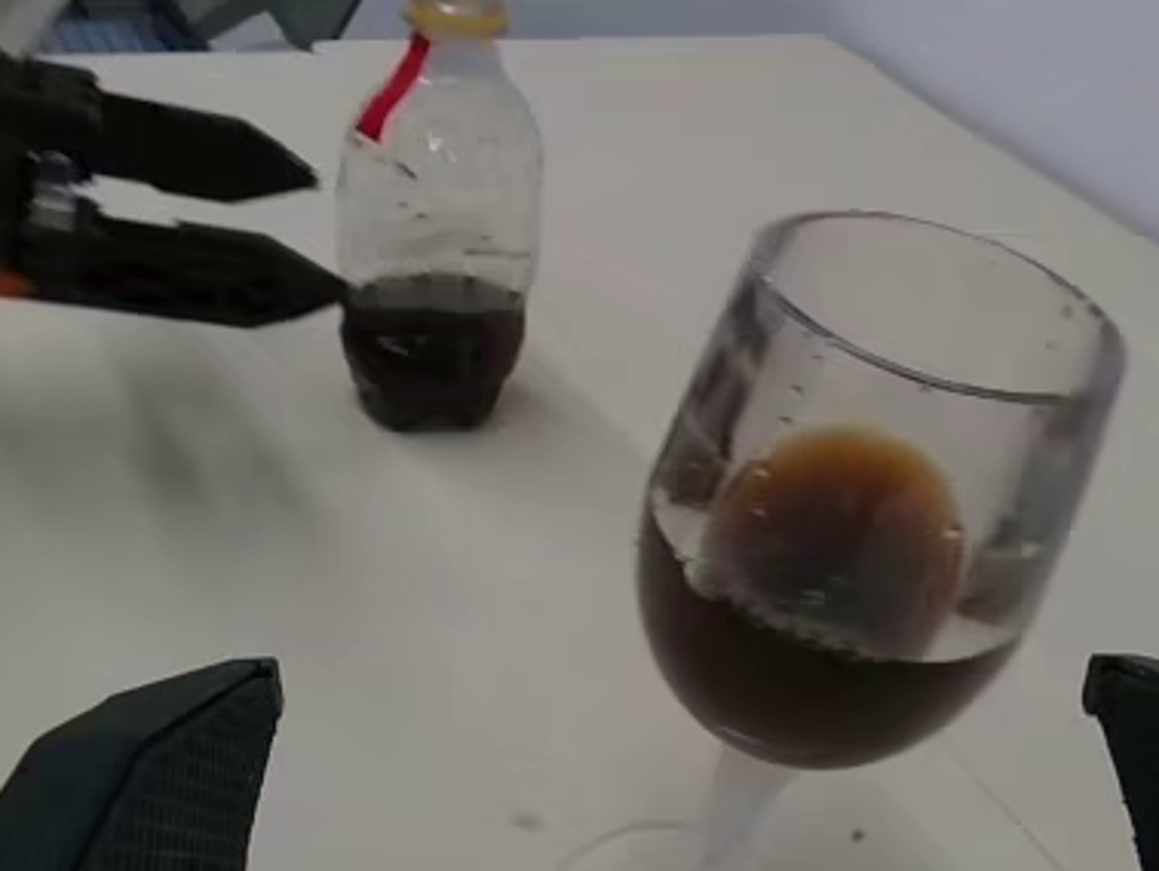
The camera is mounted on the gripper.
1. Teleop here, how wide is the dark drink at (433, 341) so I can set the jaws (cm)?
5.6 centimetres
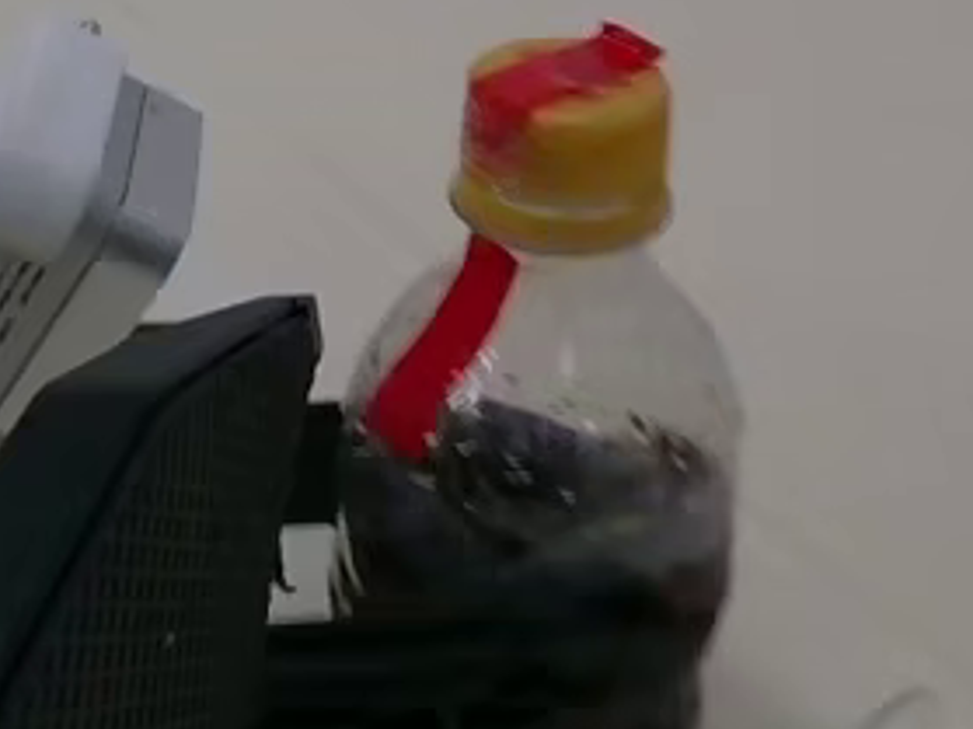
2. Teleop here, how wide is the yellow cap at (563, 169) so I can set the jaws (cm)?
2.7 centimetres
